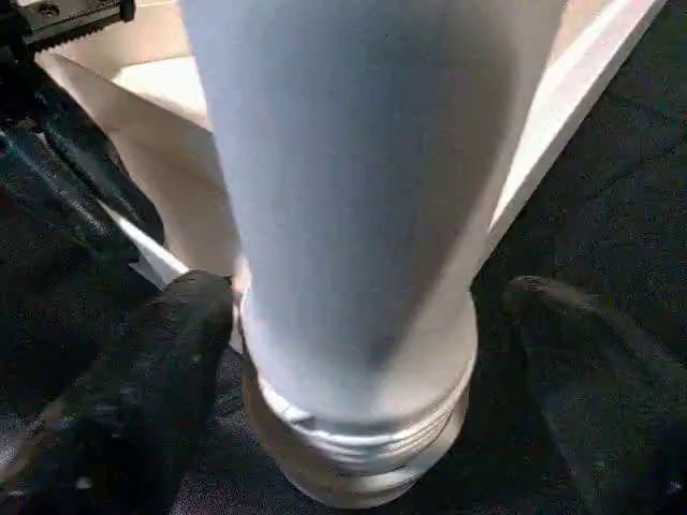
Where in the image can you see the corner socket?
(354,472)

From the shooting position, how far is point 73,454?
0.052 m
